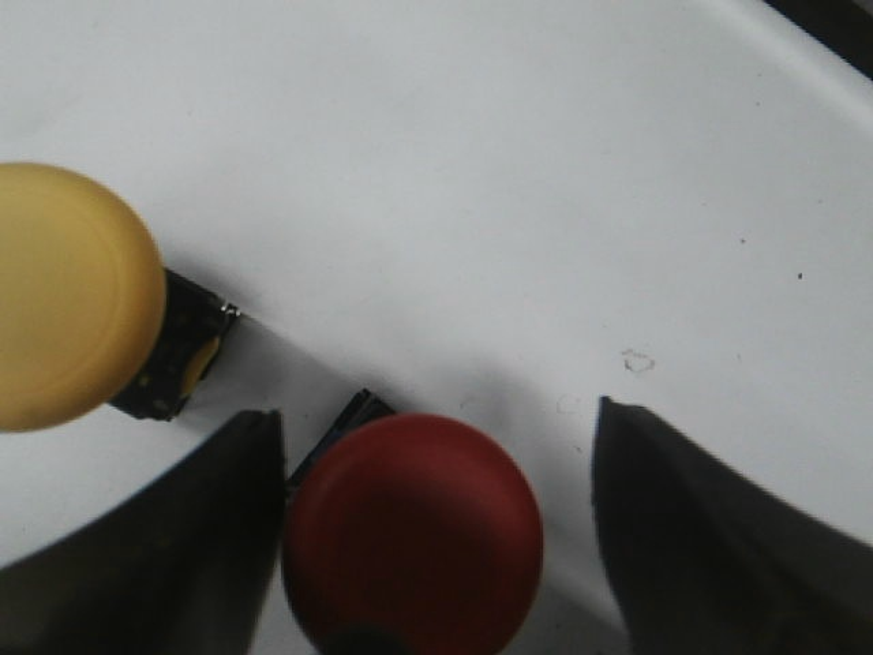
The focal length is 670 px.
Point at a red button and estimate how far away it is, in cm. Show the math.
Pixel: (413, 528)
Edge pixels: (285, 534), (542, 534)
Apparent size = 542 - 285 = 257 px
True size ~ 3.8 cm
Depth = focal length * true size / apparent size = 670 * 3.8 / 257 = 9.9 cm
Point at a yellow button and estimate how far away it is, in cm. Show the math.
Pixel: (83, 285)
Edge pixels: (83, 176), (83, 412)
Apparent size = 412 - 176 = 236 px
True size ~ 3.4 cm
Depth = focal length * true size / apparent size = 670 * 3.4 / 236 = 9.7 cm
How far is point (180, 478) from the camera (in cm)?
9.0
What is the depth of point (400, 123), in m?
0.186
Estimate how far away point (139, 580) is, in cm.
6.9
